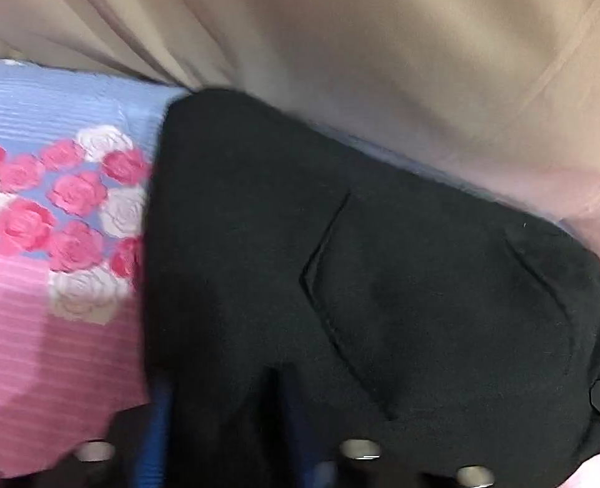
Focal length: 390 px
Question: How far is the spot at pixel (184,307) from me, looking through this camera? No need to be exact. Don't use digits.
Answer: fourteen centimetres

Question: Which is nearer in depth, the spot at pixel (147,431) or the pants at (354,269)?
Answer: the spot at pixel (147,431)

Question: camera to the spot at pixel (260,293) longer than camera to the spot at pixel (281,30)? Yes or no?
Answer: no

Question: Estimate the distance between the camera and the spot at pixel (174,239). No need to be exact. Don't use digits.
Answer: sixteen centimetres

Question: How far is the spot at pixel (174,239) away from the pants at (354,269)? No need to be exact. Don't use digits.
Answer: nine centimetres

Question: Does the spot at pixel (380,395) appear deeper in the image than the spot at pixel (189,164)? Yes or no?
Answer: no

